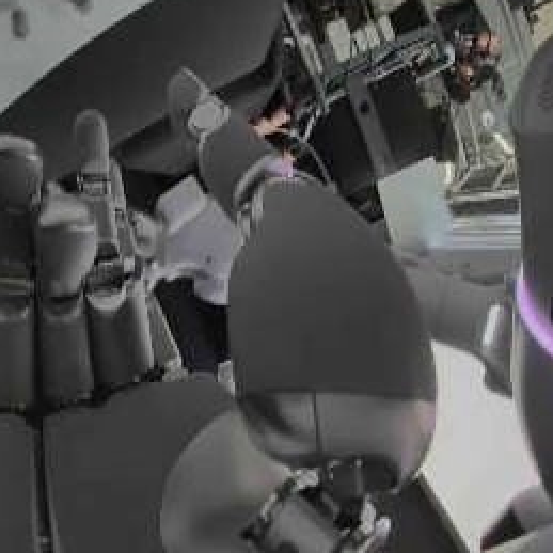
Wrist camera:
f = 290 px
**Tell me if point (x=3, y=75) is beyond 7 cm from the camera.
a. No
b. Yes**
b. Yes

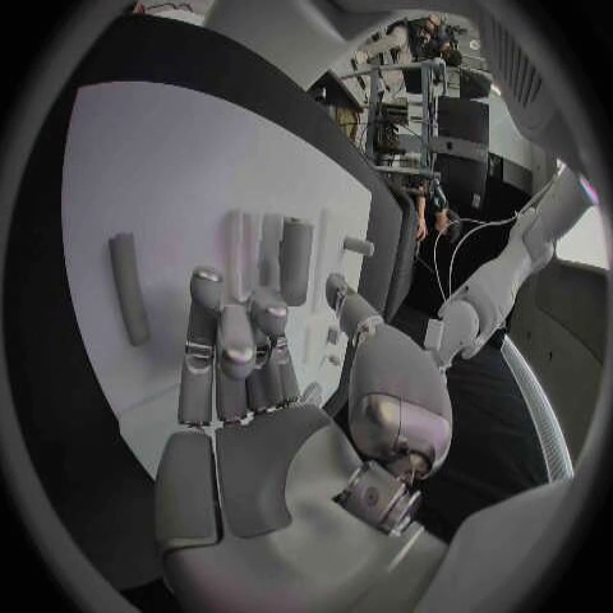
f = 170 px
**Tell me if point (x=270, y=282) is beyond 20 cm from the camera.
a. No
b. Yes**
a. No

